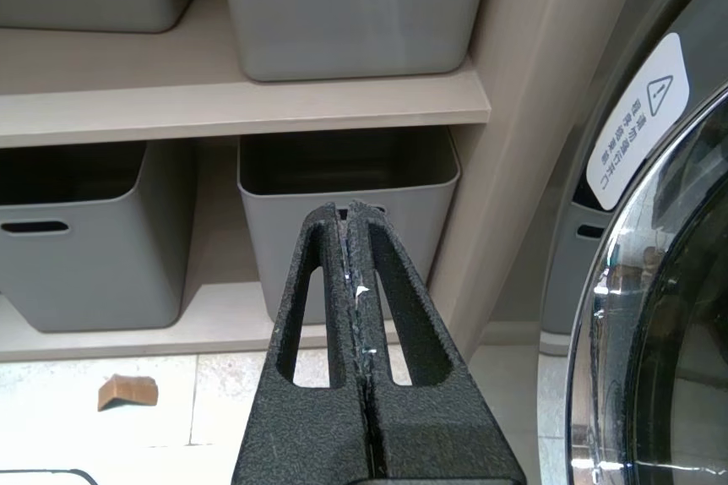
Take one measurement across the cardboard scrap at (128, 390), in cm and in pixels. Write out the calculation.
Physical span ≈ 8.6 cm
Edges: (98, 393), (157, 388)
Span in the image = √((157 - 98)² + (393 - 388)²) = 59 px
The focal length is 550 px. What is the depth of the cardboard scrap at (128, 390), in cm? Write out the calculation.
Depth = focal length × physical span / span in the image = 550 × 8.6 / 59 = 80.2 cm
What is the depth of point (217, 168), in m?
1.037
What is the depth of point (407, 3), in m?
0.484
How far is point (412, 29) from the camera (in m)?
0.506
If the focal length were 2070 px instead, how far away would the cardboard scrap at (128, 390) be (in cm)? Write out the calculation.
Depth = focal length × physical span / span in the image = 2070 × 8.6 / 59 = 301.7 cm
